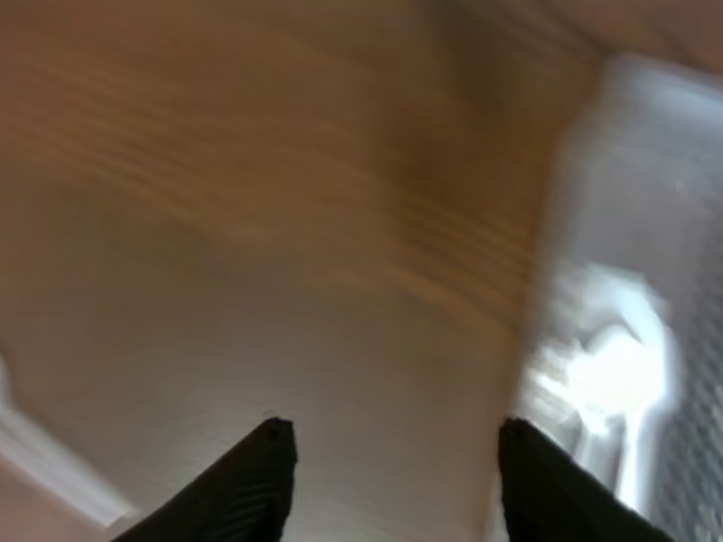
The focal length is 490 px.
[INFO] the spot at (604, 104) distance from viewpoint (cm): 33.2
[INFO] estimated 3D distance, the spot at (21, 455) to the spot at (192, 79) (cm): 25.3
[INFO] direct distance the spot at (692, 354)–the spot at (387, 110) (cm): 26.4
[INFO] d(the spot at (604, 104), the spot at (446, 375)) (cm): 21.8
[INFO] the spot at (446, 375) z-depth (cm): 31.3
